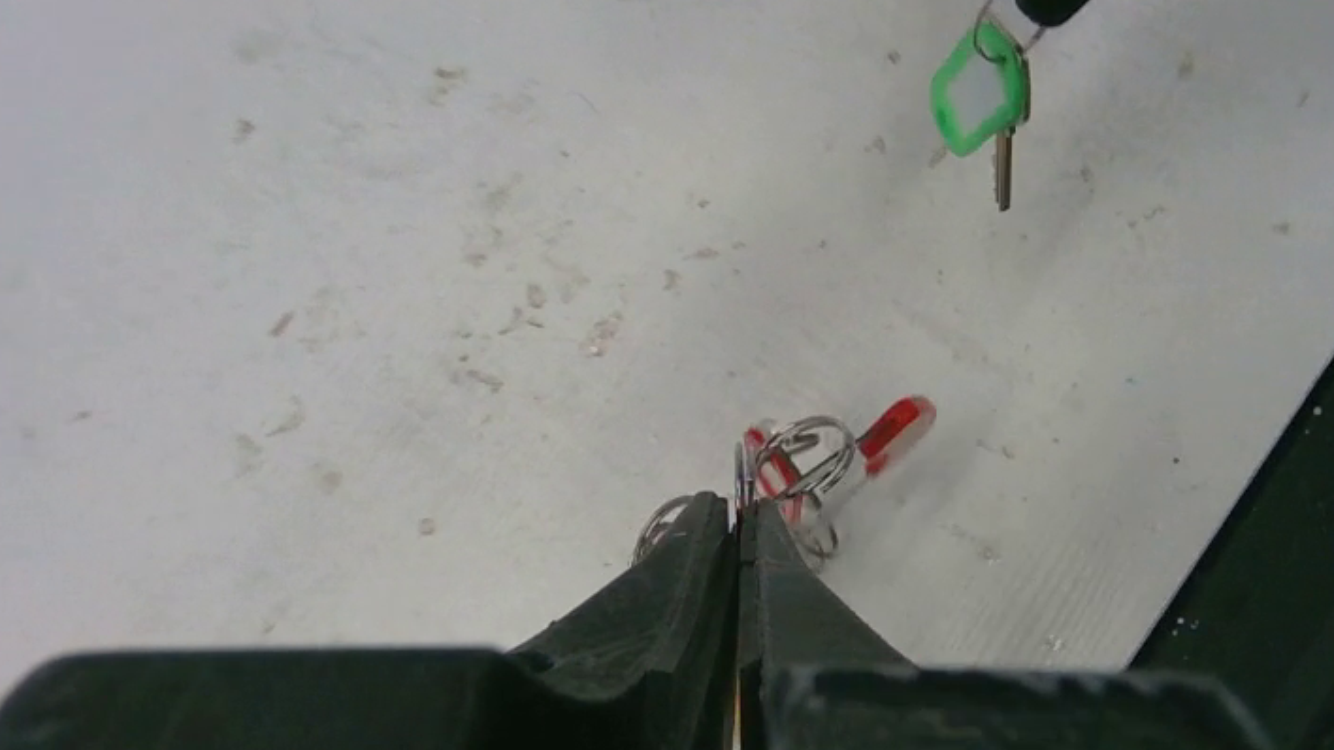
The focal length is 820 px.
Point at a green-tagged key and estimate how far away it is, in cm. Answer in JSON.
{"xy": [984, 78], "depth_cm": 17.7}
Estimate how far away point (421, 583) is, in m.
0.316
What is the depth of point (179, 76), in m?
0.362
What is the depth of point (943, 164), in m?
0.309
